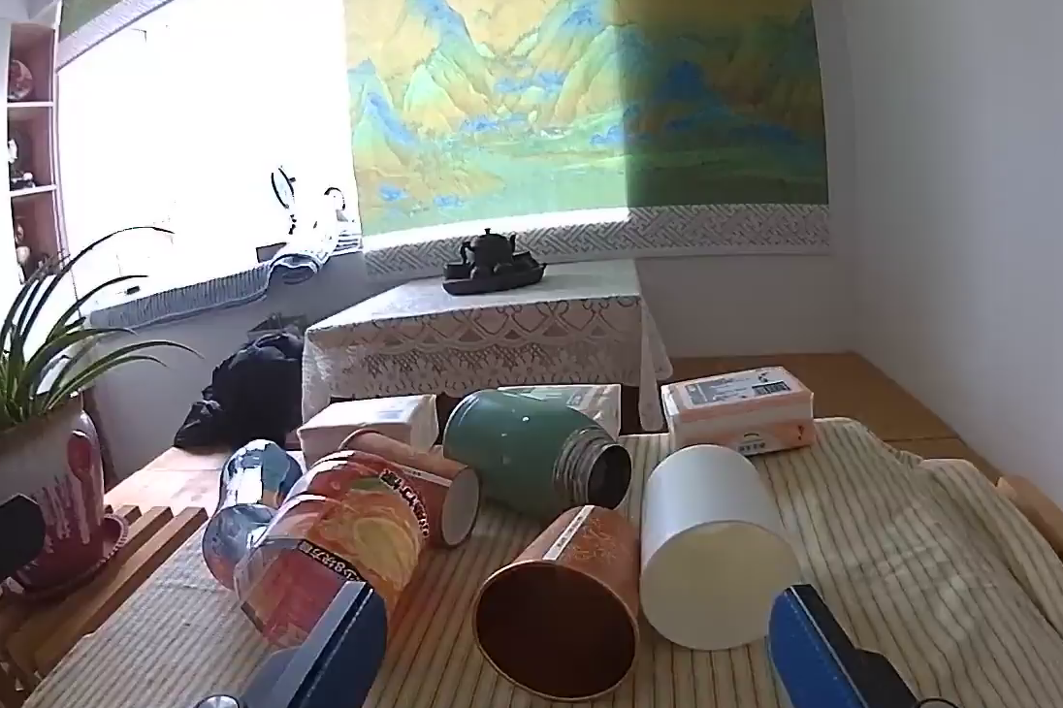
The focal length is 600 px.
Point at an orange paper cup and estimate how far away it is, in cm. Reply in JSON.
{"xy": [446, 486], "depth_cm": 36.1}
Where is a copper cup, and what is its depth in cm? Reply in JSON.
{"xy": [560, 613], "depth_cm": 26.6}
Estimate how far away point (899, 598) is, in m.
0.283
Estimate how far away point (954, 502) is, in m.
0.385
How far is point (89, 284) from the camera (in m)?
2.014
